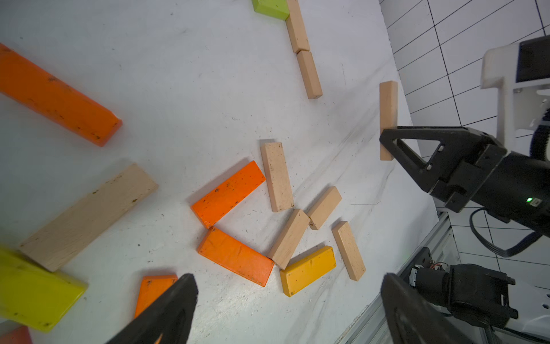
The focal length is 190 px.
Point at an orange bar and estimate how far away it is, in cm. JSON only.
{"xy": [84, 111], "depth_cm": 16.5}
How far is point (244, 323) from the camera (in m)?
0.23
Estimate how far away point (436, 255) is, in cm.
52.4
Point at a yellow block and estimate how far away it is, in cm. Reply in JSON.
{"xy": [300, 274], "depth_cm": 26.1}
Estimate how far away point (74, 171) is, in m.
0.17
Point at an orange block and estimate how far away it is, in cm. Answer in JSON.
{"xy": [224, 250], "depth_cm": 21.2}
